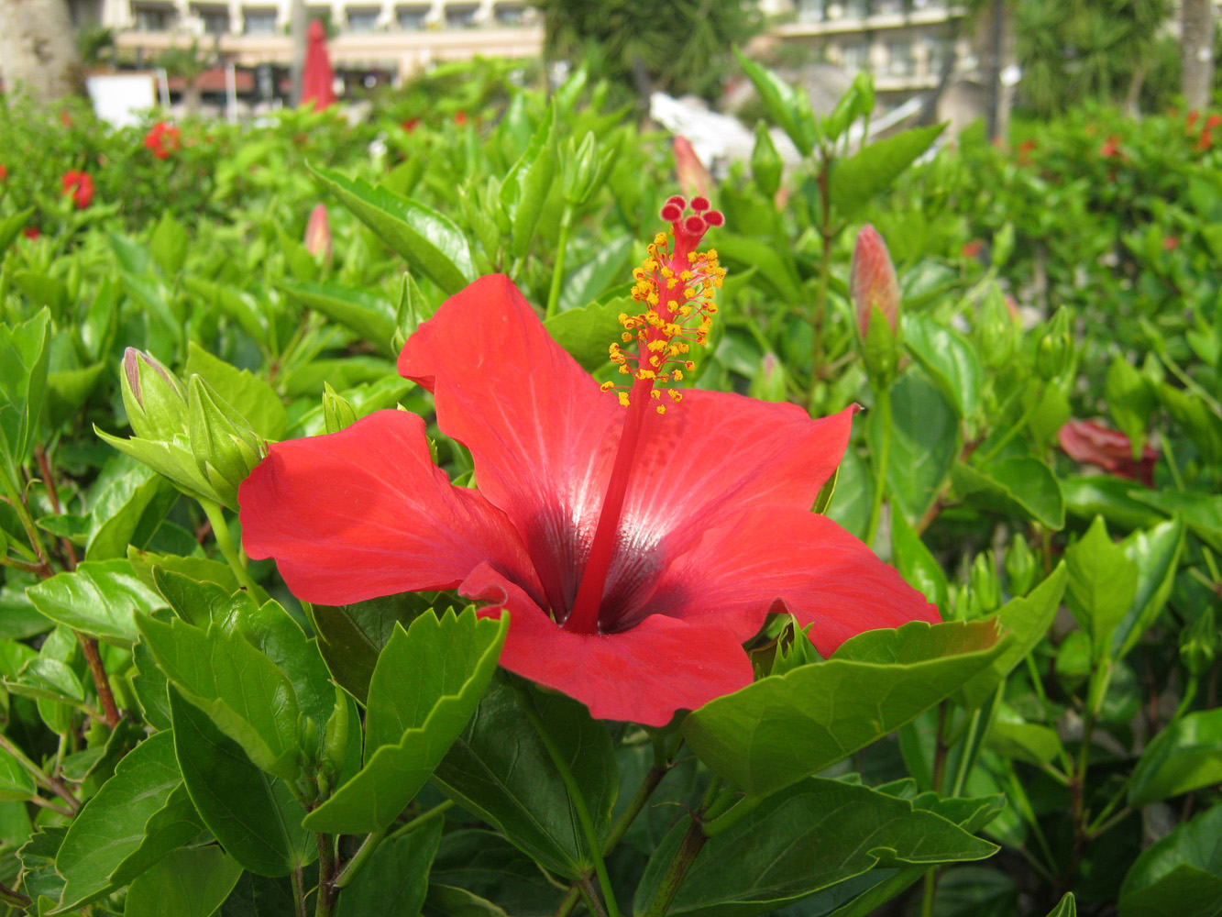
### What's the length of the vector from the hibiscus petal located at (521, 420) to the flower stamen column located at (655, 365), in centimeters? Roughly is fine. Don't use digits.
Three centimetres

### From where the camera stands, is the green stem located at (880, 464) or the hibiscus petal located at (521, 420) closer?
The hibiscus petal

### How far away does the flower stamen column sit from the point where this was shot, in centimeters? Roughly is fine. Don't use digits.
Twenty-four centimetres

